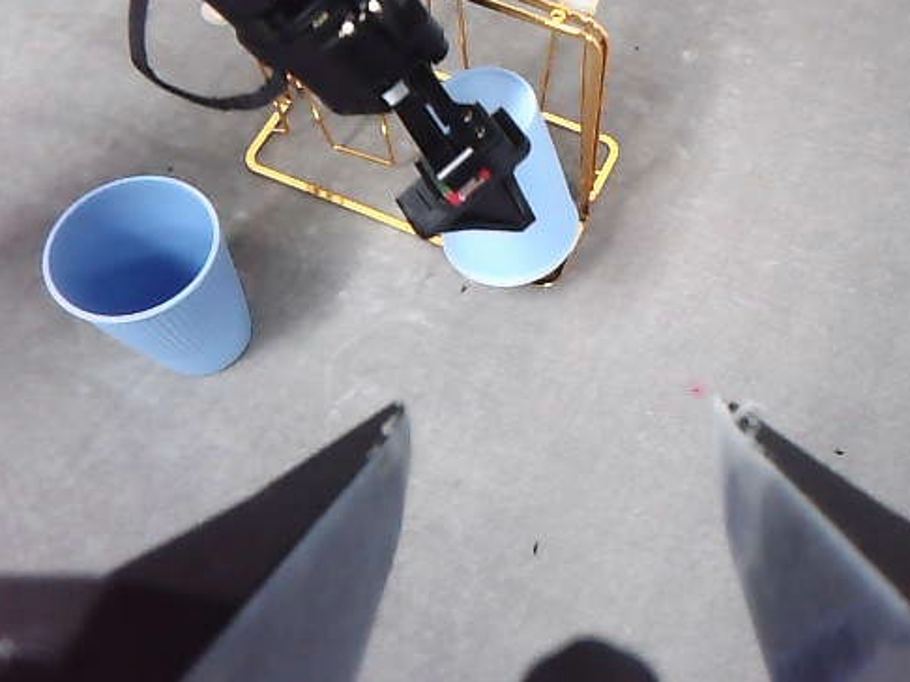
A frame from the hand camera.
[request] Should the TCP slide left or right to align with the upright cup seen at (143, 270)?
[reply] Left for the upright cup seen at (143, 270).
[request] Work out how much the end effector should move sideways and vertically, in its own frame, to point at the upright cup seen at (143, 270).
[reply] You'd move 0.245 m left and 0.106 m down.
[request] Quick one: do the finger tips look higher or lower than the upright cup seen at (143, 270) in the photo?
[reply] In the photo, the finger tips appear lower than the upright cup seen at (143, 270).
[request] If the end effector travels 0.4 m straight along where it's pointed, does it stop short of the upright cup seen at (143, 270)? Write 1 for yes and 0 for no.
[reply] 0
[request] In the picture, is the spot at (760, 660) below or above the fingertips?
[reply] In the picture, the spot at (760, 660) is below the fingertips.
